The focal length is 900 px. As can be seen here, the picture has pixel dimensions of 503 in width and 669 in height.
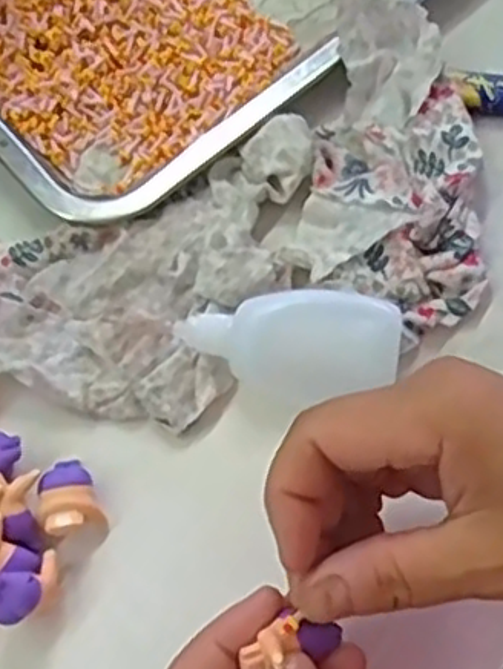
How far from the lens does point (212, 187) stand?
392mm

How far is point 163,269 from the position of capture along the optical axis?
376 millimetres

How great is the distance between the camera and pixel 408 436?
25.8 cm

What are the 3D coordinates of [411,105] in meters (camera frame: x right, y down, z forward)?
(0.071, -0.102, 0.396)

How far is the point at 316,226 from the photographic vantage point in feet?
1.25

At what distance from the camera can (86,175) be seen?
40.6cm

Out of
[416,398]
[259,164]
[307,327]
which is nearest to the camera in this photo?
[416,398]

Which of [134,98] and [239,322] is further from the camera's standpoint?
[134,98]

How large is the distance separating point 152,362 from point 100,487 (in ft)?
0.17

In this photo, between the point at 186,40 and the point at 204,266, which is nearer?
the point at 204,266

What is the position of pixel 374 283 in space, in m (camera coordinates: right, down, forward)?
(0.050, -0.021, 0.366)

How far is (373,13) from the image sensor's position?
1.300 ft

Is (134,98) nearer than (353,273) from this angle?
No

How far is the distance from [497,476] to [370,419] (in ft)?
0.12

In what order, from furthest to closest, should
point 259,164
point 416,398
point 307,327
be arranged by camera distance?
point 259,164 → point 307,327 → point 416,398

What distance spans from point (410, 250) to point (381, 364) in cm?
5.4

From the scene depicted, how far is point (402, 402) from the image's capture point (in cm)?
26.1

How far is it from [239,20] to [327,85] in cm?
5.9

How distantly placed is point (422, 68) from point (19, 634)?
0.928 feet

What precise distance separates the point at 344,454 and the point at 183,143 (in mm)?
193

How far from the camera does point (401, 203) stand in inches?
14.61

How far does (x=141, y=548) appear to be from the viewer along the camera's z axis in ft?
1.13

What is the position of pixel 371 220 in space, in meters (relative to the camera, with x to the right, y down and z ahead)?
(0.049, -0.047, 0.368)
